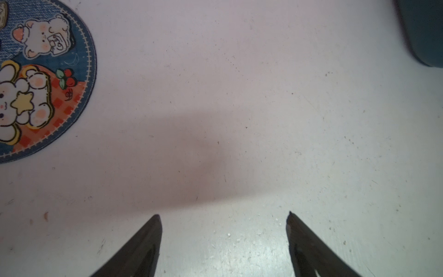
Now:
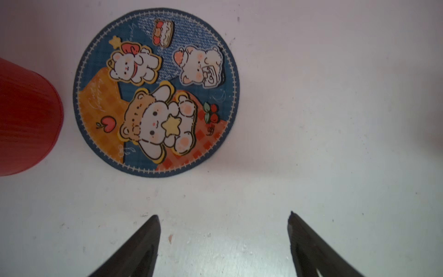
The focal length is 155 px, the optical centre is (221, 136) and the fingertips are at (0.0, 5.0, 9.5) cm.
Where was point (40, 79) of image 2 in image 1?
out of view
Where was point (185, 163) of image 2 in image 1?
[46, 134]
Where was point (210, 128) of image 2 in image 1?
[68, 93]
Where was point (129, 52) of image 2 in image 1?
out of view
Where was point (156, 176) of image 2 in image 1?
[15, 157]
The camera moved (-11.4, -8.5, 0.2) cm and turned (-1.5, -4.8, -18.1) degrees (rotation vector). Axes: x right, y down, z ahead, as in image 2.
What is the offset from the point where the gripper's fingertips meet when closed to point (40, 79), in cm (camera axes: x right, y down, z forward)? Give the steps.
Match in image 1: out of view, so can't triangulate
Estimated depth ~ 16.1 cm
Right of the camera ~ -18.9 cm
Down from the camera ~ -5.5 cm
From the fingertips = (right, down, depth) - fingertips = (-18.9, -5.5, 16.1) - (0.0, 5.0, 9.5) = (-18.9, -10.5, 6.6) cm
Is that point where the fingertips would close? no
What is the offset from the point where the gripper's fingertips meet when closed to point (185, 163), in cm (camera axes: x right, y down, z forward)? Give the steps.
Match in image 1: (46, 134)
Lens distortion: small
Corrected for the turn = (46, 134) rotated by (1.5, 4.8, 18.1) degrees = (81, 82)
Parallax in x = 81 - 185 = -104 px
Pixels from centre = 81 - 221 = -140 px
Depth = (focal length * move right - pixels from centre * move ahead) / parallax = (155 * (-11.4) - (-140) * 0.2) / (-104) = (-1767 - (-28)) / (-104) = -1739 / (-104) = 16.7 cm
Right of the camera ~ -3.9 cm
Down from the camera ~ 2.7 cm
From the fingertips = (right, down, depth) - fingertips = (-3.9, 2.7, 16.7) - (0.0, 5.0, 9.5) = (-3.9, -2.3, 7.2) cm
Is that point where the fingertips would close? no
